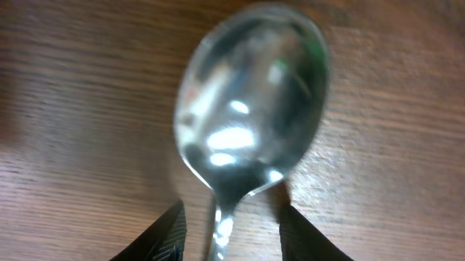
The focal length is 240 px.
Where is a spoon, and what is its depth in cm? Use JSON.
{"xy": [254, 85], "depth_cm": 6.9}
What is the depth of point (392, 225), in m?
0.101
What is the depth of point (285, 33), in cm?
6.4
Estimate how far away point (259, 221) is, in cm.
9.9
